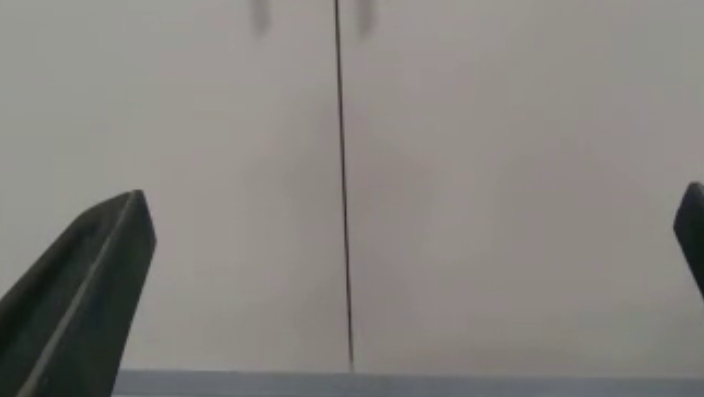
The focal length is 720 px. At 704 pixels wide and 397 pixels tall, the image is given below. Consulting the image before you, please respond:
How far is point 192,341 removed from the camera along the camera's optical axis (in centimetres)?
77.7

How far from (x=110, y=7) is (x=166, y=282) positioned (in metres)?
0.29

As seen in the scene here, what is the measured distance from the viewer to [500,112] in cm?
60.7

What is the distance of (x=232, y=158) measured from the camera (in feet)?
2.11

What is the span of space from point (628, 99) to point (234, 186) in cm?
35.4

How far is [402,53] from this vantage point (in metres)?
0.58

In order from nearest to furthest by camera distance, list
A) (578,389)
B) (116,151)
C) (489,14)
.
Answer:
(489,14) < (116,151) < (578,389)

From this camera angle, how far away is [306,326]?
759 mm

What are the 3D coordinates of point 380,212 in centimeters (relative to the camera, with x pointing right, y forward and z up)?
(2.5, 67.1, -1.5)

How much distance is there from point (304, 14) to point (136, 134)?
18.8 centimetres

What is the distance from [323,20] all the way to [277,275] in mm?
271

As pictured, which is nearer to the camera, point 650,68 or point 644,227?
point 650,68

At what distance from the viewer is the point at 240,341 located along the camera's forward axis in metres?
0.78

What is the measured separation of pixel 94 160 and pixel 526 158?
15.28 inches

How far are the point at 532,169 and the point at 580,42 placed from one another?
0.12 metres

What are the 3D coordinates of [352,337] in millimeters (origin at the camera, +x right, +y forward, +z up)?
(-2, 766, -152)

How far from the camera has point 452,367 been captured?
0.79 m

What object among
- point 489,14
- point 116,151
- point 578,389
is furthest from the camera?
point 578,389

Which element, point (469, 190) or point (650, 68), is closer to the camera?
point (650, 68)

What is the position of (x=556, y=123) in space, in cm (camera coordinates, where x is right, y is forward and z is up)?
(17.4, 61.0, 6.3)

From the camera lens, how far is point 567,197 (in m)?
0.65

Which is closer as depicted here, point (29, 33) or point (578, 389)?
point (29, 33)

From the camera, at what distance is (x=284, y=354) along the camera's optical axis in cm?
78.4
